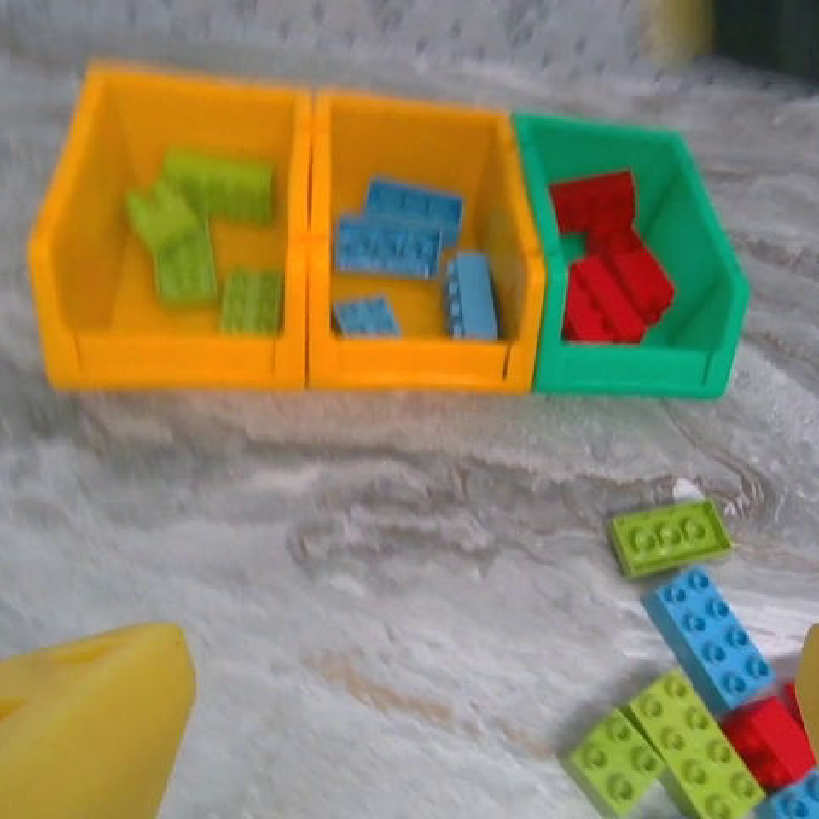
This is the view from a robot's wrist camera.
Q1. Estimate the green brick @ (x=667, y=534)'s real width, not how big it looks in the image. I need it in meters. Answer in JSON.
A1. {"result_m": 0.033}

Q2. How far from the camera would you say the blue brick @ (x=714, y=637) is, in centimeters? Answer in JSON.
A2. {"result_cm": 33.0}

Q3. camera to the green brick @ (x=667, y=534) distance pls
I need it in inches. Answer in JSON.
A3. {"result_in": 14.4}

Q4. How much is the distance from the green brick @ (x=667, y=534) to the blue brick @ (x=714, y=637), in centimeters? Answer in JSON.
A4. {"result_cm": 5.9}

